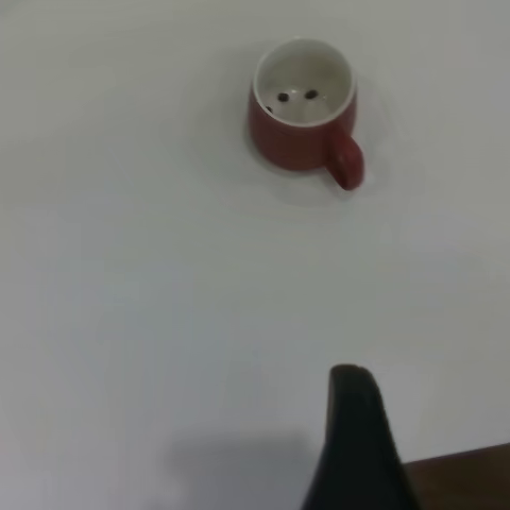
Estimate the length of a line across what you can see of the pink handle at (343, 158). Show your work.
Actual size: about 3.1 cm
Endpoints: (326, 158), (362, 158)
Size in the image = 362 - 326 = 36 px
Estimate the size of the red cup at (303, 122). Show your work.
Actual size: about 10.8 cm
Endpoints: (296, 38), (308, 169)
Size in the image = sqrt((308 - 296)^2 + (169 - 38)^2) = 132 px
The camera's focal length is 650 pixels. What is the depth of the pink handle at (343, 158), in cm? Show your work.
Depth = focal length * actual size / size in the image = 650 * 3.1 / 36 = 56.0 cm
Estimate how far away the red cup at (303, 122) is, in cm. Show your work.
Depth = focal length * actual size / size in the image = 650 * 10.8 / 132 = 53.2 cm
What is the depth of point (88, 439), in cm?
53.0
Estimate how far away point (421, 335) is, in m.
0.54
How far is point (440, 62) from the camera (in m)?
0.60
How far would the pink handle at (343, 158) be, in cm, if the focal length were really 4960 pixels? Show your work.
Depth = focal length * actual size / size in the image = 4960 * 3.1 / 36 = 427.1 cm
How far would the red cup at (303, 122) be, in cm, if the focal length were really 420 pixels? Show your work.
Depth = focal length * actual size / size in the image = 420 * 10.8 / 132 = 34.4 cm
